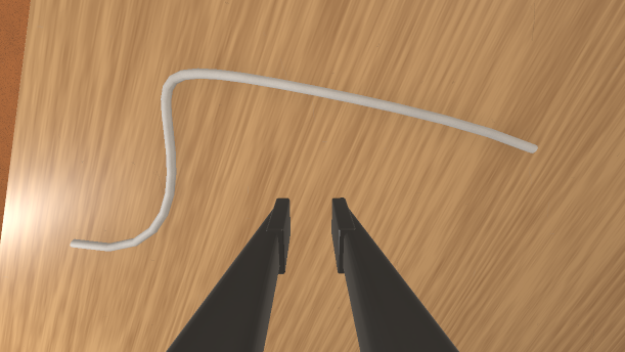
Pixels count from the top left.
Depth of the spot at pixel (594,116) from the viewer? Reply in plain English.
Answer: 18.0 cm.
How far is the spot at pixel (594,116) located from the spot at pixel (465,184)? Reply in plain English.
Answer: The distance is about 9.3 cm.
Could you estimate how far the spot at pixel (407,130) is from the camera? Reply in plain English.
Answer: I'd say 18.0 cm.
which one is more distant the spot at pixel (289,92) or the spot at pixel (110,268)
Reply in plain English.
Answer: My answer is the spot at pixel (110,268).
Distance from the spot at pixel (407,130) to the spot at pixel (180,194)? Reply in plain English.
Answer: Around 16.3 cm.
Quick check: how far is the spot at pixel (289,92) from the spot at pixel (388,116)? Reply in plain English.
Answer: I get 6.6 cm.
